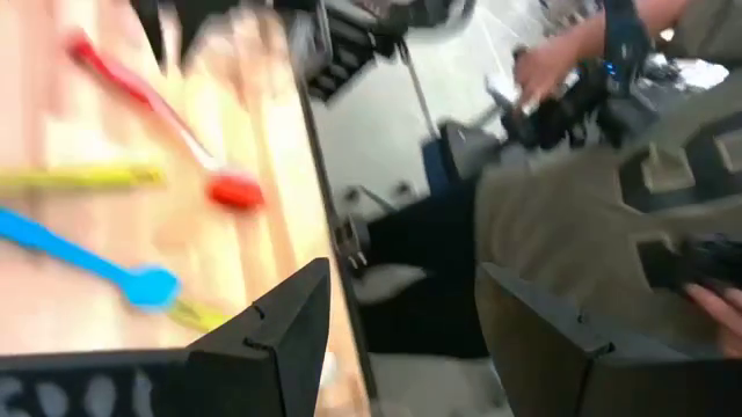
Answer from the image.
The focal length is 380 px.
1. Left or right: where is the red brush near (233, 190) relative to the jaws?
That's left.
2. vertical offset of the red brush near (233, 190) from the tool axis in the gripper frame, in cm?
It's 7.5 centimetres down.
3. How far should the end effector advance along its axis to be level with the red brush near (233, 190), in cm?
About 33.9 centimetres.
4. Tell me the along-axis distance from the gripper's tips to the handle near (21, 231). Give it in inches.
Close to 8.0 inches.
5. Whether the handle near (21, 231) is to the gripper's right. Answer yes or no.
No
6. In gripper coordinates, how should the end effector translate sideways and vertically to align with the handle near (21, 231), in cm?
Go 32.1 centimetres left and 7.2 centimetres down.
